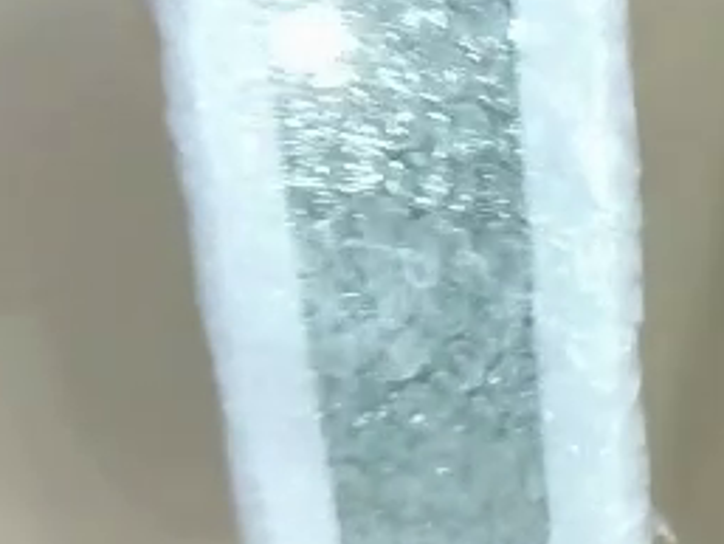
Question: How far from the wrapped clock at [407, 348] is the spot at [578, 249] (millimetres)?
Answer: About 34 millimeters.

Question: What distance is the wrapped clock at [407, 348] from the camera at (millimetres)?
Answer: About 178 millimeters.

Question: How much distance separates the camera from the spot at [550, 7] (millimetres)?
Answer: About 160 millimeters.

